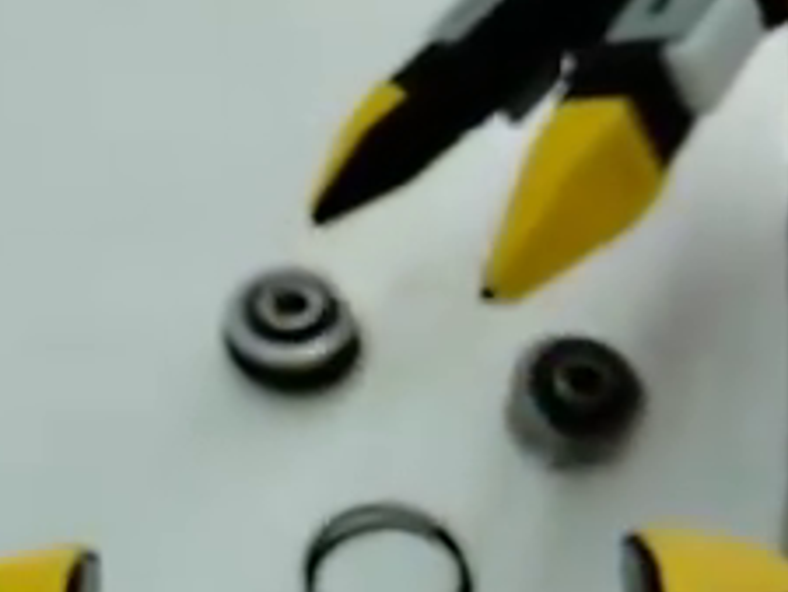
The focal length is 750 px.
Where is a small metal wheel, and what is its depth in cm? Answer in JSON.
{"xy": [292, 327], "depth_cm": 22.5}
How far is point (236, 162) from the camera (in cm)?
32.2
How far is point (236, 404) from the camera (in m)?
0.227
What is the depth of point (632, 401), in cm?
20.1
